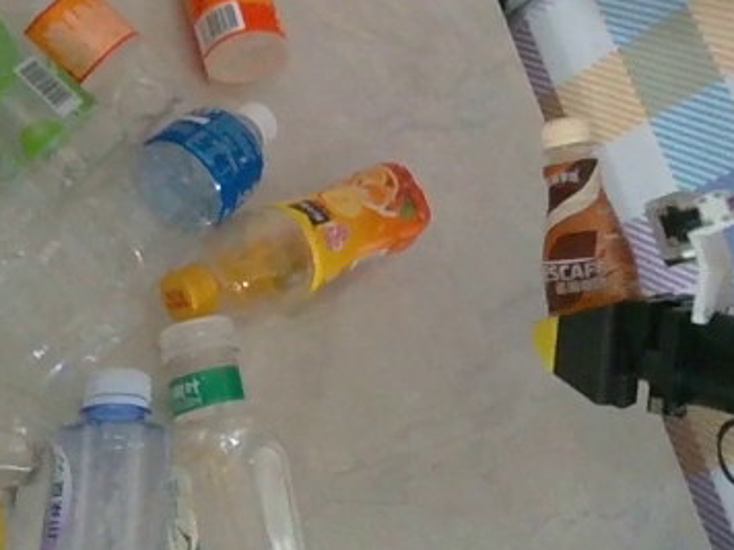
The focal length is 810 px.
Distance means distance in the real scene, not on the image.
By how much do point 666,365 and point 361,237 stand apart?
0.199 meters

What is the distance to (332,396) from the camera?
535 mm

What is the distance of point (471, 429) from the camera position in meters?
0.604

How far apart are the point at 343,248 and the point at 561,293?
13.8 centimetres

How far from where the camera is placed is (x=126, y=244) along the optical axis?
42.5 cm

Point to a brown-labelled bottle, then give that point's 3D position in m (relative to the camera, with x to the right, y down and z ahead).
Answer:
[582, 229], at (0.135, -0.029, 0.500)

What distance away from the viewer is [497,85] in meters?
0.804

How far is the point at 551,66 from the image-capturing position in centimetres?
91.1

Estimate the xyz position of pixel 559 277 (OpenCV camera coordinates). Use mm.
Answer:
(120, 1, 501)

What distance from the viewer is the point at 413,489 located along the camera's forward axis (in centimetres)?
55.1

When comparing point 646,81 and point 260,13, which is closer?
point 260,13

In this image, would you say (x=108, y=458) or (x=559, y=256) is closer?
(x=108, y=458)

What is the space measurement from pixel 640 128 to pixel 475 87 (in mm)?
196

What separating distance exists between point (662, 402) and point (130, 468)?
284 mm

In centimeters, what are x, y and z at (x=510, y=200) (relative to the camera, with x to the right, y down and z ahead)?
(13.3, -6.9, 74.4)

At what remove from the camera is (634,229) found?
2.807ft

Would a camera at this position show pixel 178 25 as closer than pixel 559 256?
No

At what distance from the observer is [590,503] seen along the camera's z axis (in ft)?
2.167
